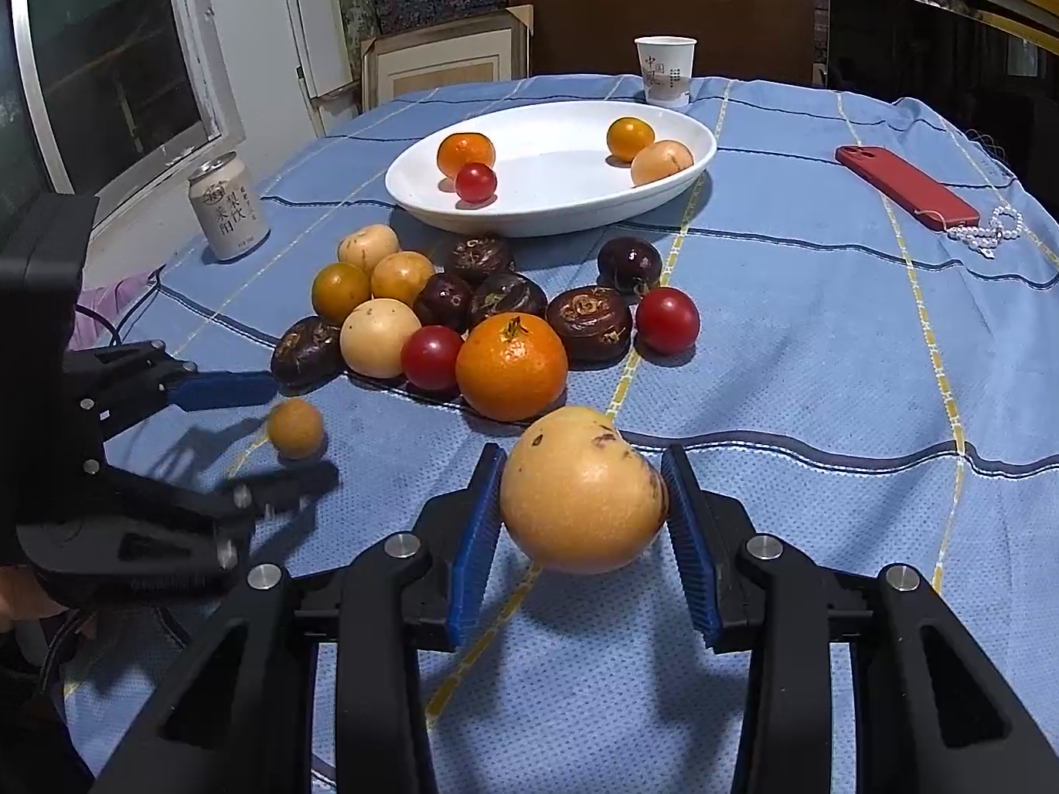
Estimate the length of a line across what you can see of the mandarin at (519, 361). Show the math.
True size ~ 4.5 cm
Edges: (460, 392), (561, 341)
Apparent size = sqrt((561 - 460)**2 + (392 - 341)**2) = 113 px
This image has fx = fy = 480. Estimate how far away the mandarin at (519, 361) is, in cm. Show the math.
Depth = focal length * true size / apparent size = 480 * 4.5 / 113 = 19.1 cm
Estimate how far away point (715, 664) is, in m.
0.116
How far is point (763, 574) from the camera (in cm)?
6.7
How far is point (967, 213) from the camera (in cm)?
29.2
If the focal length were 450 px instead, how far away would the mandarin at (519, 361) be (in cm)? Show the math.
Depth = focal length * true size / apparent size = 450 * 4.5 / 113 = 17.9 cm
